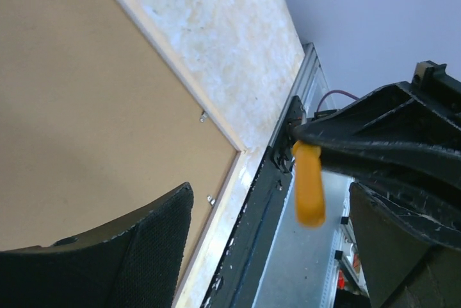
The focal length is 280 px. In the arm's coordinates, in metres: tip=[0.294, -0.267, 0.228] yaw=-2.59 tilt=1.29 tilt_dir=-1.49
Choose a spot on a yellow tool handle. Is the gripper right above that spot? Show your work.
Yellow tool handle: at (309, 187)
Spot straight below the gripper: (86, 193)
Error right in the image ≈ 0.010 m
Error up in the image ≈ 0.001 m
Image right, in the arm's axes = (cos(yaw), sin(yaw)) = (cos(-2.59), sin(-2.59)) = (-0.852, -0.524)
Image up, in the arm's axes = (-sin(yaw), cos(yaw)) = (0.524, -0.852)
Move = error right × image right + error up × image up = 0.010 × (-0.852, -0.524) + 0.001 × (0.524, -0.852) = (-0.008, -0.006) m
New position = tip + move = (0.294, -0.267) + (-0.008, -0.006) = (0.286, -0.273) m
Distance to move = √((-0.008)² + (-0.006)²) = 0.010 m
Lined up (within 0.02 m)? 0.010 < 0.02, so yes
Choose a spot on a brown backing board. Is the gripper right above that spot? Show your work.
Brown backing board: at (104, 139)
Spot straight below the gripper: (86, 193)
Error right in the image ≈ 0.010 m
Error up in the image ≈ 0.053 m
Image right, in the arm's axes = (cos(yaw), sin(yaw)) = (cos(-2.59), sin(-2.59)) = (-0.852, -0.524)
Image up, in the arm's axes = (-sin(yaw), cos(yaw)) = (0.524, -0.852)
Move = error right × image right + error up × image up = 0.010 × (-0.852, -0.524) + 0.053 × (0.524, -0.852) = (0.019, -0.050) m
New position = tip + move = (0.294, -0.267) + (0.019, -0.050) = (0.313, -0.317) m
Distance to move = √(0.019² + (-0.050)²) = 0.053 m
Lined up (within 0.02 m)? 0.053 ≥ 0.02, so no
